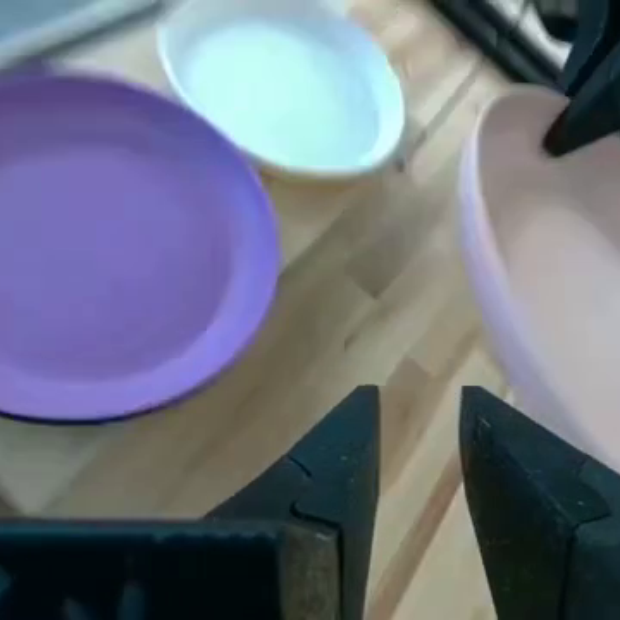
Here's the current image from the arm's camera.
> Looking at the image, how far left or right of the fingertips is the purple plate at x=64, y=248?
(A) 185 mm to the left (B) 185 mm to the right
A
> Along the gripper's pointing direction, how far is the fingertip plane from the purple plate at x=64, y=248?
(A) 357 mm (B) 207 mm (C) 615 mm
B
